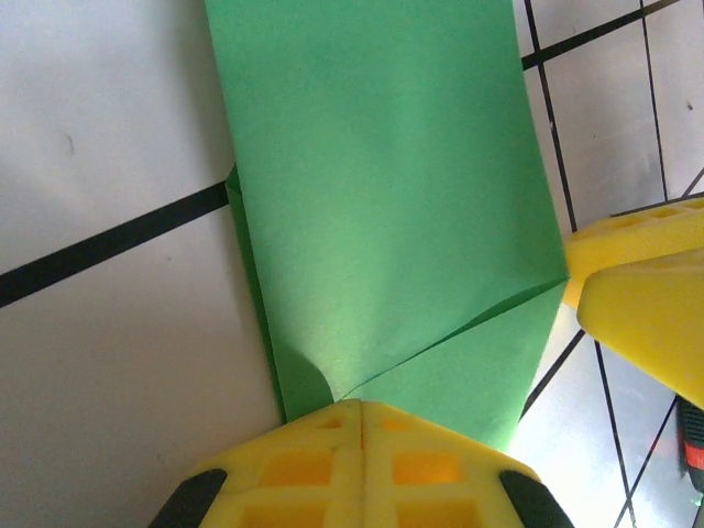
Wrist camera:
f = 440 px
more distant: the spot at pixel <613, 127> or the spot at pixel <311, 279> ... the spot at pixel <613, 127>
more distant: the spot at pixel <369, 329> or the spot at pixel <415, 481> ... the spot at pixel <369, 329>
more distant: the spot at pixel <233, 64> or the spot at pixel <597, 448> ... the spot at pixel <597, 448>
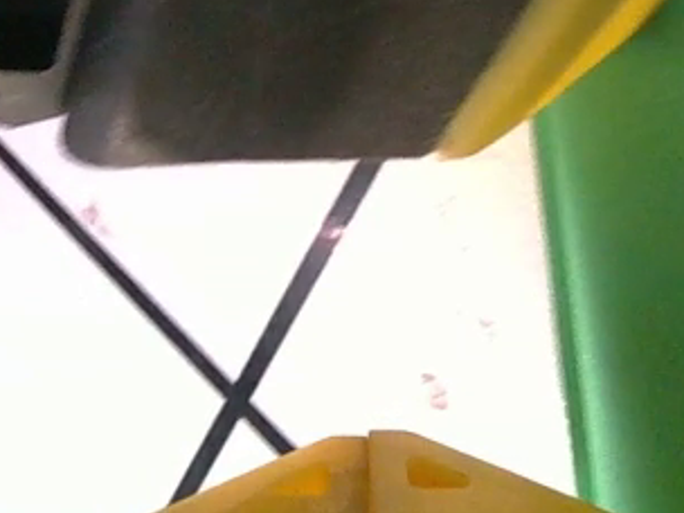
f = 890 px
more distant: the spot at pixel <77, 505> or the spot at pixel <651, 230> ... the spot at pixel <77, 505>
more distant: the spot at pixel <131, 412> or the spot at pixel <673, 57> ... the spot at pixel <131, 412>
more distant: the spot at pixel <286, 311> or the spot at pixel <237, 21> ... the spot at pixel <286, 311>
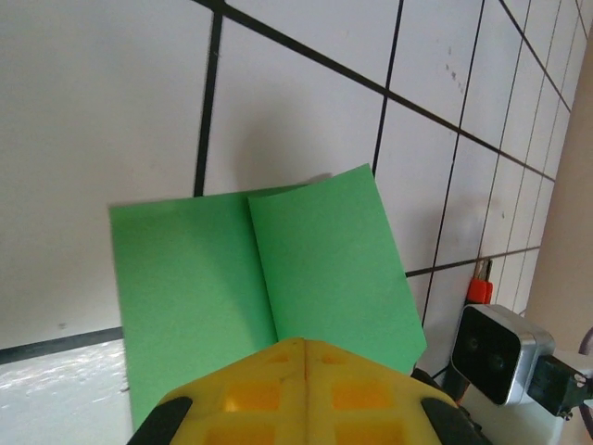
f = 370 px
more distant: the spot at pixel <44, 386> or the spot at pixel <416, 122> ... the spot at pixel <416, 122>
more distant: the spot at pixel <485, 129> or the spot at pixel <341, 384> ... the spot at pixel <485, 129>
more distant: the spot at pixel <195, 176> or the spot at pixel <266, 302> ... the spot at pixel <266, 302>
